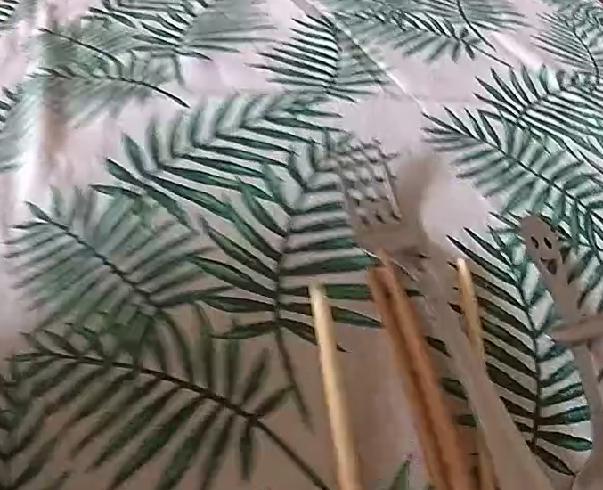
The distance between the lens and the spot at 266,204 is 23.7 centimeters.
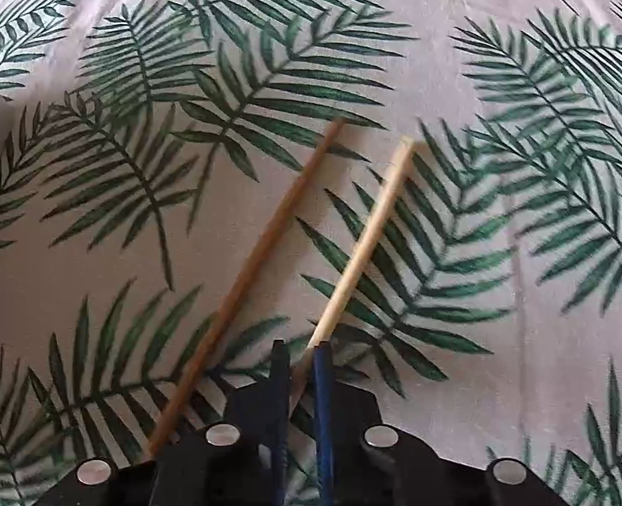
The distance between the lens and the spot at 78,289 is 14.1 centimeters.
